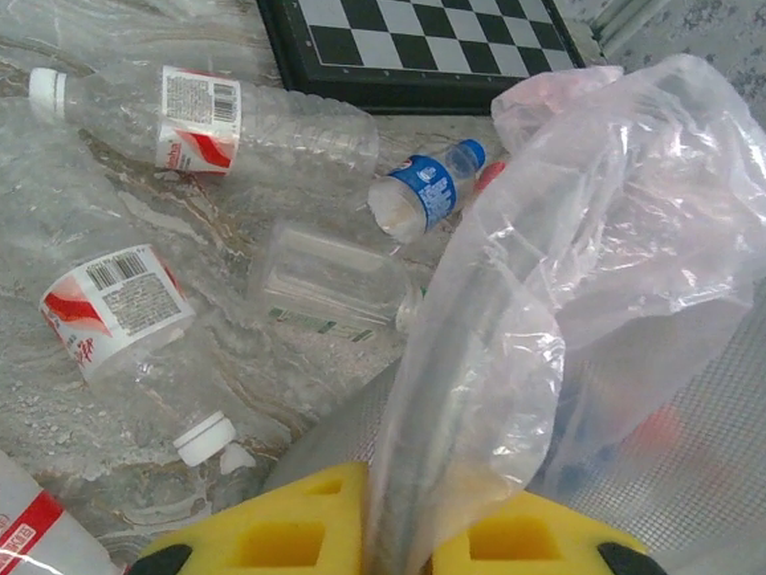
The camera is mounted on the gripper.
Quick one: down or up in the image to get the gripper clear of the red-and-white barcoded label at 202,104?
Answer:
down
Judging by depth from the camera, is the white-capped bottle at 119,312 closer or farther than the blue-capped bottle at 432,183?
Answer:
closer
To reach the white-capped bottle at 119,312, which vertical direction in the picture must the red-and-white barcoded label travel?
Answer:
down
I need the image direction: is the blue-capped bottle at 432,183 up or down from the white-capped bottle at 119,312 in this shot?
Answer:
up
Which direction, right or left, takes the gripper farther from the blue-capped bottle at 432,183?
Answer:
left
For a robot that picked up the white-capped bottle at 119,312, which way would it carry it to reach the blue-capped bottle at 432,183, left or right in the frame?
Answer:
right
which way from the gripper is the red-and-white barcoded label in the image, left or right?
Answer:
left
